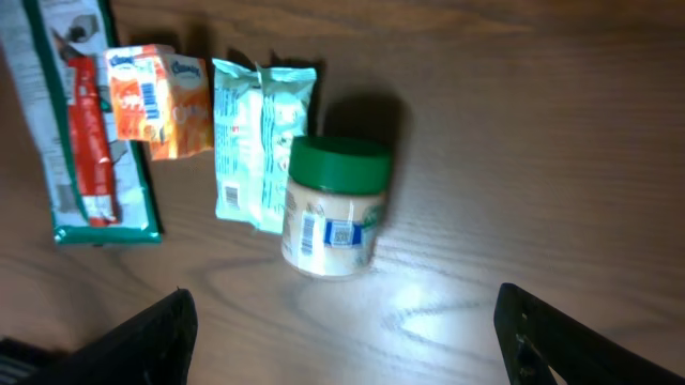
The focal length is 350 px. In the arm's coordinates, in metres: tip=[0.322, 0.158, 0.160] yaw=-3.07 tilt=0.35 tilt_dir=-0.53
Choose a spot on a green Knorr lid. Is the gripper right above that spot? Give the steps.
Green Knorr lid: at (338, 165)
Where the gripper would land: (410, 186)
Offset right in the picture ≈ -0.035 m
Offset up in the picture ≈ 0.024 m
Picture right, in the arm's axes = (cos(yaw), sin(yaw)) = (cos(-3.07), sin(-3.07)) = (-0.997, -0.072)
Picture up, in the arm's axes = (-sin(yaw), cos(yaw)) = (0.072, -0.997)
Move = offset right × picture right + offset up × picture up = -0.035 × (-0.997, -0.072) + 0.024 × (0.072, -0.997) = (0.037, -0.021) m
Target = tip + move = (0.322, 0.158) + (0.037, -0.021) = (0.359, 0.137) m
Distance to move = √(0.037² + (-0.021)²) = 0.043 m
Lined up (within 0.02 m)? 0.043 ≥ 0.02, so no
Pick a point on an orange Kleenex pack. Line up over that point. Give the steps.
Orange Kleenex pack: at (157, 78)
Where the gripper would land: (410, 186)
Offset right in the picture ≈ -0.168 m
Offset up in the picture ≈ 0.076 m
Picture right, in the arm's axes = (cos(yaw), sin(yaw)) = (cos(-3.07), sin(-3.07)) = (-0.997, -0.072)
Picture up, in the arm's axes = (-sin(yaw), cos(yaw)) = (0.072, -0.997)
Move = offset right × picture right + offset up × picture up = -0.168 × (-0.997, -0.072) + 0.076 × (0.072, -0.997) = (0.173, -0.064) m
Target = tip + move = (0.322, 0.158) + (0.173, -0.064) = (0.495, 0.094) m
Distance to move = √(0.173² + (-0.064)²) = 0.184 m
Lined up before the move (within 0.02 m)? 0.184 ≥ 0.02, so no
